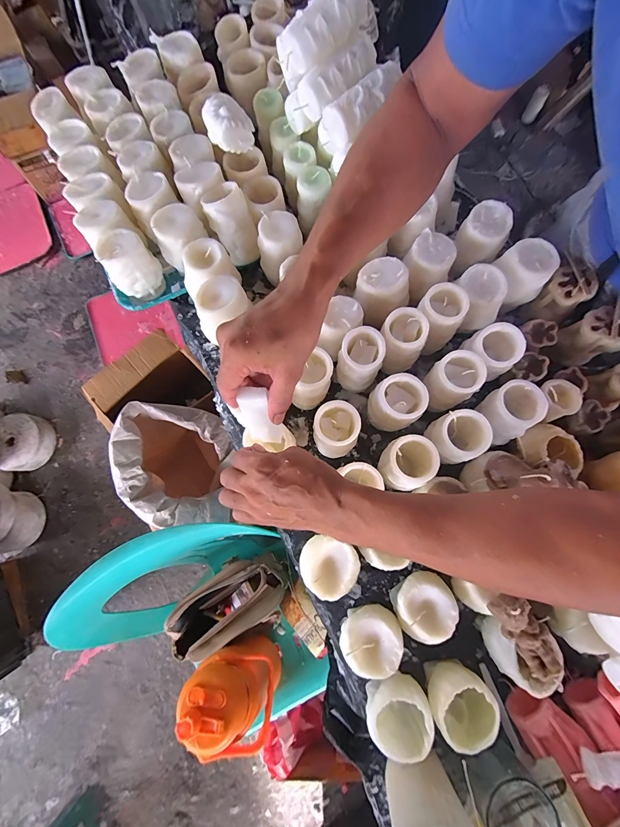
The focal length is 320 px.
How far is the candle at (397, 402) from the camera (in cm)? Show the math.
Edge pixels: (367, 401), (429, 401)
True size: about 8.8 cm
Size in the image = 429 - 367 = 62 px
Depth = focal length * true size / size in the image = 320 * 8.8 / 62 = 45.4 cm
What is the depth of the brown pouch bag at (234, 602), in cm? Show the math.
Edge pixels: (171, 639), (285, 572)
True size: about 28.0 cm
Size in the image = sqrt((285 - 171)^2 + (639 - 572)^2) = 132 px
Depth = focal length * true size / size in the image = 320 * 28.0 / 132 = 67.9 cm
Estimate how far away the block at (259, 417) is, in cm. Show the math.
Edge pixels: (246, 386), (271, 442)
True size: about 7.0 cm
Size in the image = sqrt((271 - 246)^2 + (442 - 386)^2) = 61 px
Depth = focal length * true size / size in the image = 320 * 7.0 / 61 = 36.7 cm
